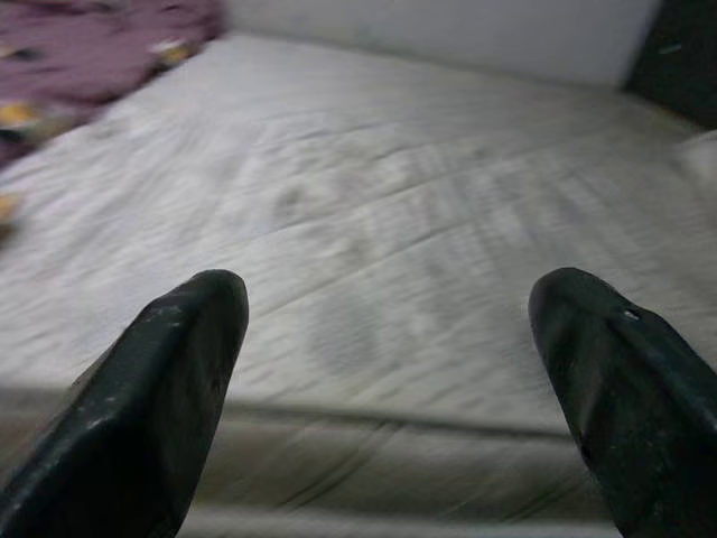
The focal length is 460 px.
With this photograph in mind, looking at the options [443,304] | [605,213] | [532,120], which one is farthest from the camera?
[532,120]

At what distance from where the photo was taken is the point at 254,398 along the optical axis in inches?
11.19

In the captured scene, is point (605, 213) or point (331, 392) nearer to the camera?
point (331, 392)

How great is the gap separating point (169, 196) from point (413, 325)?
11.70 inches

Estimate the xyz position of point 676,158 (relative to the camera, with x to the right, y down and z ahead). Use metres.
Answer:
(0.603, -0.214, 0.869)

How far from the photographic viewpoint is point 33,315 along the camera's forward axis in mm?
314

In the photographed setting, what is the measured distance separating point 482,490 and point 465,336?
114 millimetres

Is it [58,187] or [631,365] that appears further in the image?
[58,187]

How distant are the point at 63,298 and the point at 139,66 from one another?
2.097 feet

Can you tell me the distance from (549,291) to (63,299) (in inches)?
13.77

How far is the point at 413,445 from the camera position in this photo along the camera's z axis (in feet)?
0.932

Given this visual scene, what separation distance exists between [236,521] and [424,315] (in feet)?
0.650

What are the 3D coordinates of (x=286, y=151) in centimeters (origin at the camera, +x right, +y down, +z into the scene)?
(-10.4, -16.3, 62.9)

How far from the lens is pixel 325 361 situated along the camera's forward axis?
0.318m

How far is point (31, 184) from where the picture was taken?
1.512 feet

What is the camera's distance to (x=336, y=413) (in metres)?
0.286

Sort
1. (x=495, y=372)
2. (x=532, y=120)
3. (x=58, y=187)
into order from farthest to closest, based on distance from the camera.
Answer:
(x=532, y=120)
(x=58, y=187)
(x=495, y=372)

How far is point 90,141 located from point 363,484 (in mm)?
533

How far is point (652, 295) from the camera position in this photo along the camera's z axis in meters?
0.463

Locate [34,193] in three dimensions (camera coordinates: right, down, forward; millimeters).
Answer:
(-323, -76, 447)

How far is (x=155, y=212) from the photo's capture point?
0.451 meters

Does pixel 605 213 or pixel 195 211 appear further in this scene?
pixel 605 213

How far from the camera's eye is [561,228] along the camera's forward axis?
56.5 cm
